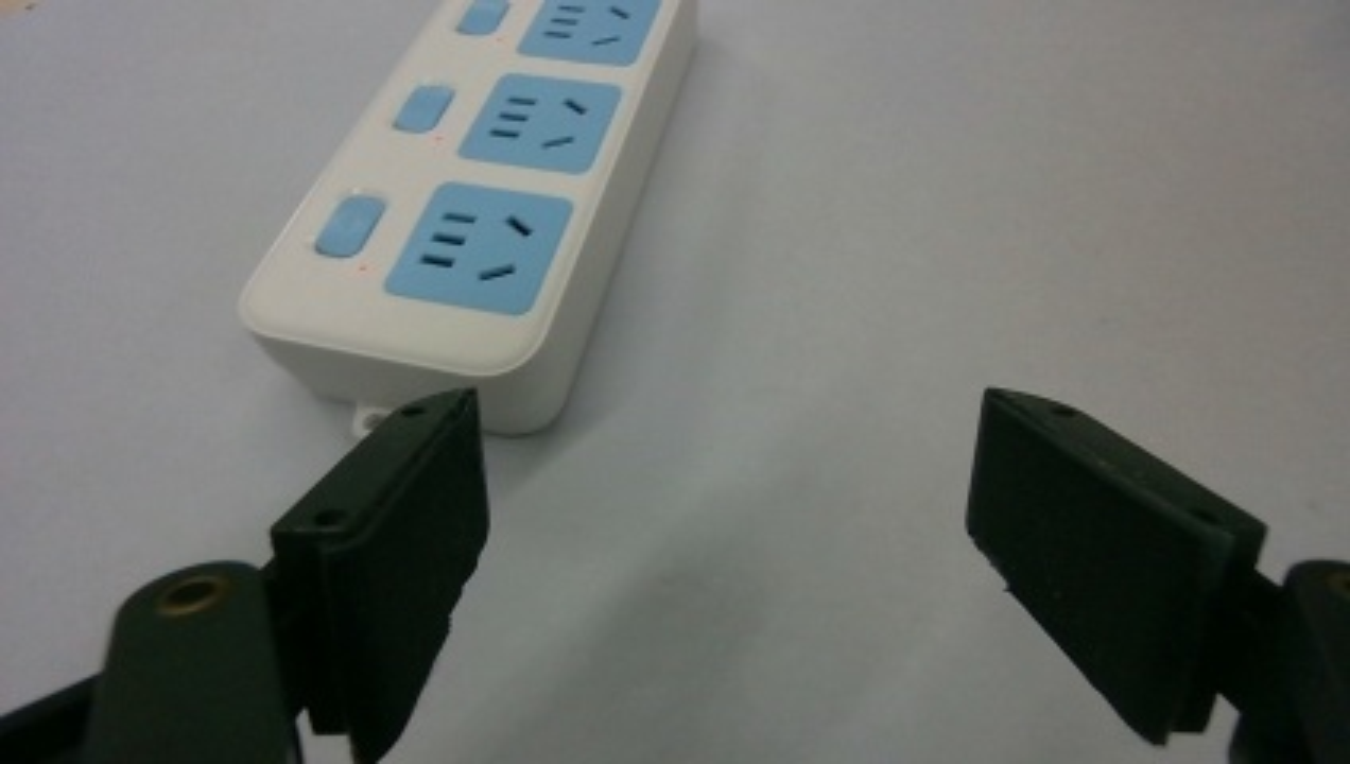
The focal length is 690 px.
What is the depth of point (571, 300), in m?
0.152
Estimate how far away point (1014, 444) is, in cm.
8.6
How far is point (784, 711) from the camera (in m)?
0.128
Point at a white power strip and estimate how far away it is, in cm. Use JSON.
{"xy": [425, 294], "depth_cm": 14.7}
